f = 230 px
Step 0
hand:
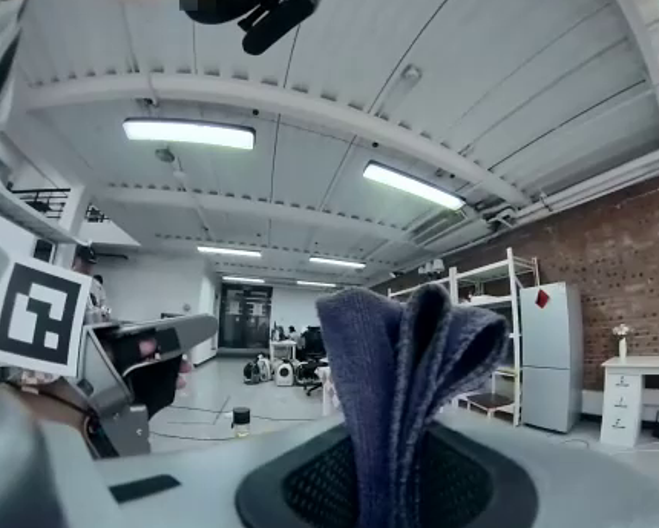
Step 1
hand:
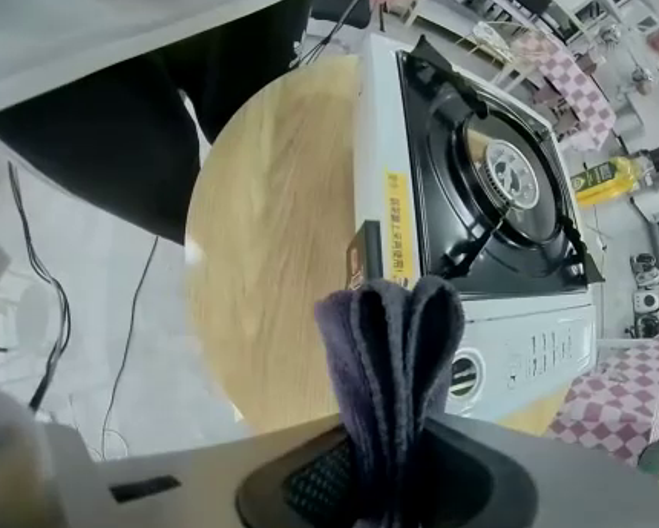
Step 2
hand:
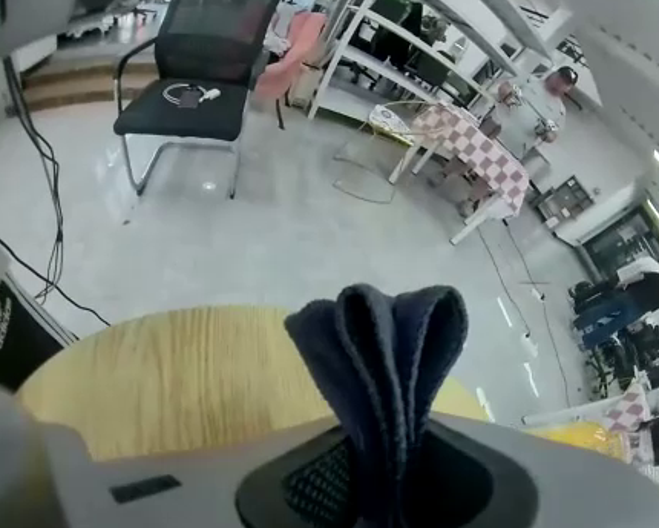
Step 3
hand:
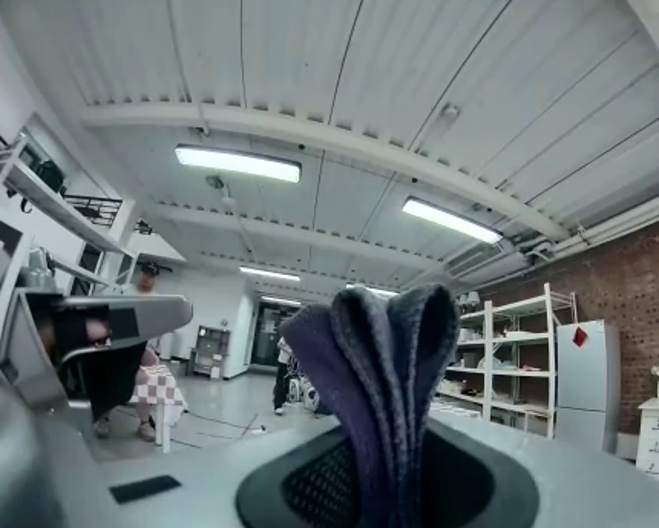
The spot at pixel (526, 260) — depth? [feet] 8.4
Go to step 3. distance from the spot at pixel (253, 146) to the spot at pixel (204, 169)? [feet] 2.9
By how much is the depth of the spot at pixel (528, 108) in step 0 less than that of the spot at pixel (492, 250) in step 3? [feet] 4.3
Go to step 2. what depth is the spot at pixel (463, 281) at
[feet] 5.0
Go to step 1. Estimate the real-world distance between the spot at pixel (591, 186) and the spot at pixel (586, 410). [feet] 2.9
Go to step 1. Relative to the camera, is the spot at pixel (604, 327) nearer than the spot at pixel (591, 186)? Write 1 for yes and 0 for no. 0
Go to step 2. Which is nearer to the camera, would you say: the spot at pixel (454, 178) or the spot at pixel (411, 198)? spot at pixel (411, 198)
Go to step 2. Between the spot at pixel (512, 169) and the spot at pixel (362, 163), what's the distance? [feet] 3.8
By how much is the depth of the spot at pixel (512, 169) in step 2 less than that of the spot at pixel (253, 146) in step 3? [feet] 3.7
